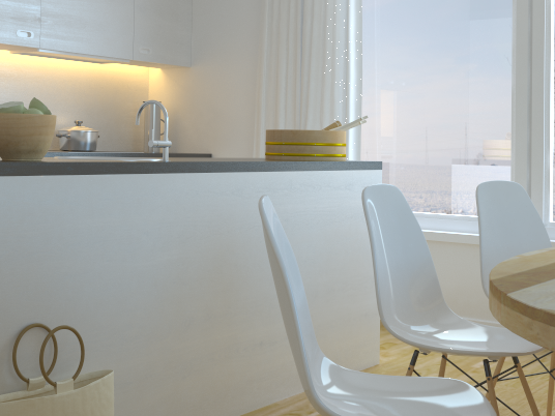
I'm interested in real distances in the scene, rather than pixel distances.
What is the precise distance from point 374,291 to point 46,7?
2.48m

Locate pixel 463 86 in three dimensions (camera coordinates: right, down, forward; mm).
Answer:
(1063, -702, 5346)

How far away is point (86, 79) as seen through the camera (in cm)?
601

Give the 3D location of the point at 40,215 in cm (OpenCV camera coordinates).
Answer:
(-69, 2, 263)

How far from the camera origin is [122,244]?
2929 mm

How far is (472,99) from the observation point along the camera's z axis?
532cm

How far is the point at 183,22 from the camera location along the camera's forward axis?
6.22m

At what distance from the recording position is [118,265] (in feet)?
9.58

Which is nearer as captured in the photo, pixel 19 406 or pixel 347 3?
pixel 19 406

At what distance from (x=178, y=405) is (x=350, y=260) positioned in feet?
4.12

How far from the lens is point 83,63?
5971 mm

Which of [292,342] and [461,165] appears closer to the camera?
[292,342]

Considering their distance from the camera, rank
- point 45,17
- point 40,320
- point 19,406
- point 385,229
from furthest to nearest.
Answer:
point 45,17 > point 385,229 > point 40,320 > point 19,406

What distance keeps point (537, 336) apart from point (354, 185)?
2.46 meters

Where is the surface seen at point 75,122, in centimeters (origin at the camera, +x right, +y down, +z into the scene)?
(-129, -54, 573)

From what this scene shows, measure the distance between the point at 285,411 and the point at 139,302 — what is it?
0.90m

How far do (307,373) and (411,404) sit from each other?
361mm

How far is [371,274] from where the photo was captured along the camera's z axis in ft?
14.3

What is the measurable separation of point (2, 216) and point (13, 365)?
0.42 meters

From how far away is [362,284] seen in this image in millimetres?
4297

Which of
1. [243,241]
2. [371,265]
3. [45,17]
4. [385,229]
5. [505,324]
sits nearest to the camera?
[505,324]

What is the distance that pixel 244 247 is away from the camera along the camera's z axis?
138 inches

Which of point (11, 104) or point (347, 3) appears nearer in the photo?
point (11, 104)
